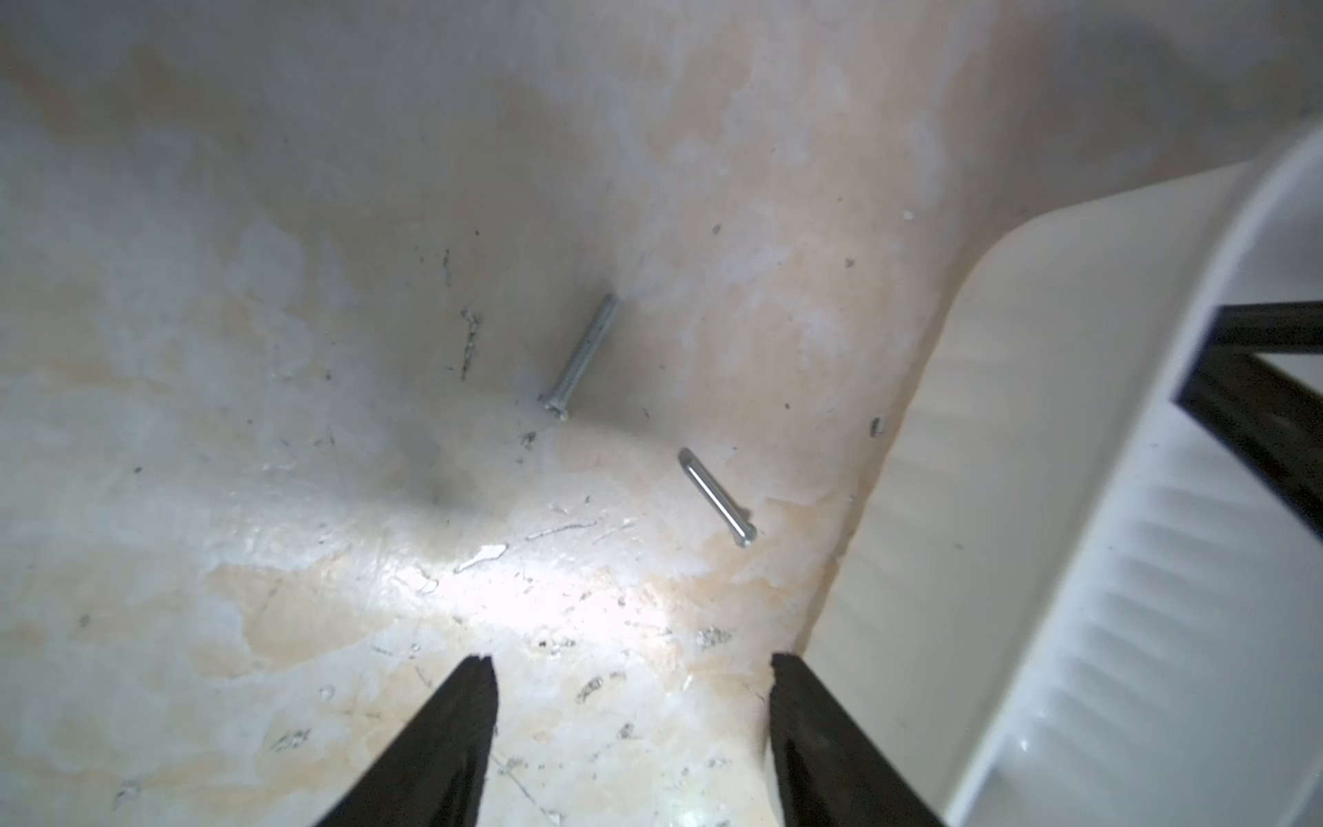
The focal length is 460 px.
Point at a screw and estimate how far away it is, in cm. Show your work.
Pixel: (558, 400)
Endpoints: (552, 413), (607, 294)
Size in pixels = sqrt((607 - 552)^2 + (413 - 294)^2) = 131 px
Physical size ≈ 3.3 cm
Depth = focal length * physical size / size in pixels = 460 * 3.3 / 131 = 11.6 cm
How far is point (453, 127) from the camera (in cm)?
10.8
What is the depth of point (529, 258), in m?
0.117
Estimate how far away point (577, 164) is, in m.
0.116
